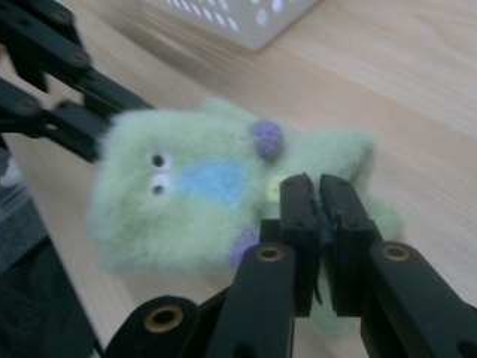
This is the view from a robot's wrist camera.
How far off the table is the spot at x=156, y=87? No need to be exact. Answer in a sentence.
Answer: Its height is 0 cm.
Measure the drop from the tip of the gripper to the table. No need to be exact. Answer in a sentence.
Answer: The tips are 4 cm up.
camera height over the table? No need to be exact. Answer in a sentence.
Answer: The camera is at 14 cm.
